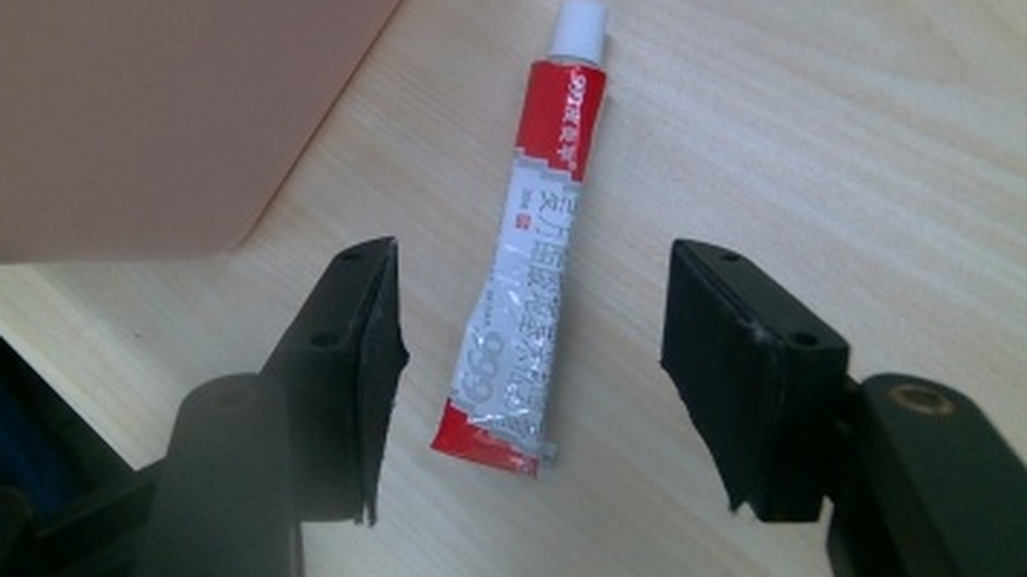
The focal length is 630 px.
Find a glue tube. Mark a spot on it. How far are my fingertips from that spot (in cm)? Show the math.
Where the fingertips would meet: pixel (527, 284), depth: about 11.2 cm
Glue tube: pixel (523, 263), depth: about 16.6 cm
Ahead = object depth - fingertip depth = 16.6 - 11.2 = 5.4 cm
Right of the fingertips: about 0.3 cm
Down from the fingertips: about -0.2 cm
Total distance = sqrt(ahead^2 + right^2 + down^2) = sqrt(5.4^2 + 0.3^2 + (-0.2)^2) = 5.4 cm
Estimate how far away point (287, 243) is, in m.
0.20
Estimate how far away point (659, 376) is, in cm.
17.3
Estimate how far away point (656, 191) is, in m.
0.17
